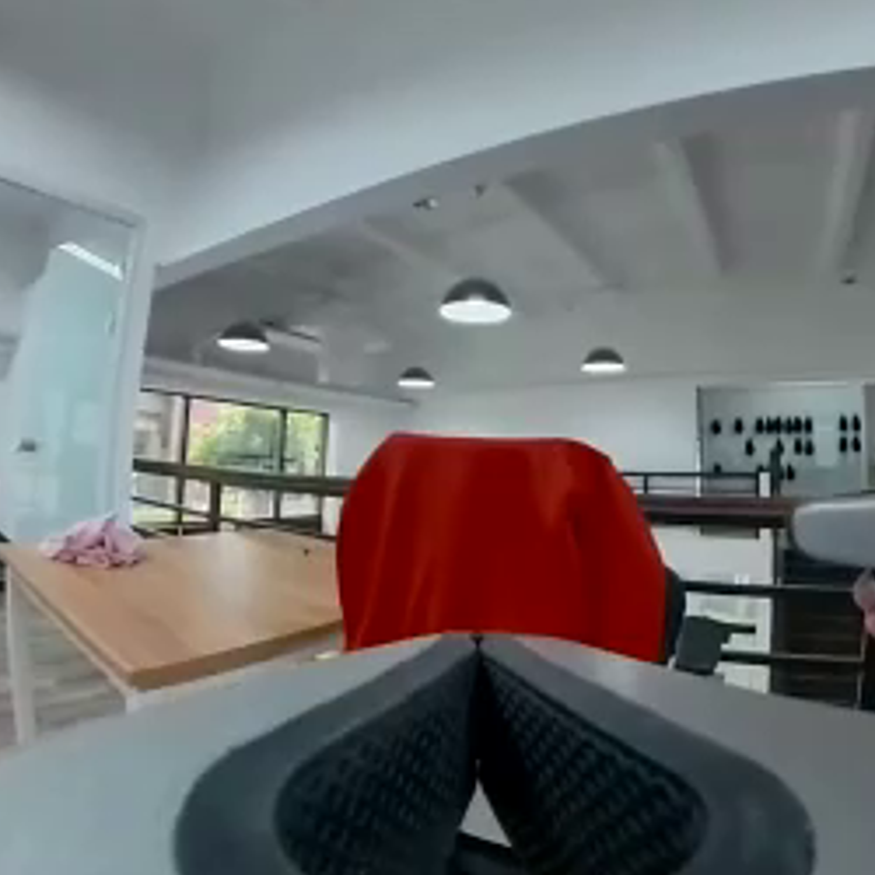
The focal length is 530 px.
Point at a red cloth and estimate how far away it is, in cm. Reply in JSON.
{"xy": [456, 533], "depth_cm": 60.5}
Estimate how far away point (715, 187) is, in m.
4.897
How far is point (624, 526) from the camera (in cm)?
61.0
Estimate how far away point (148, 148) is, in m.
2.874
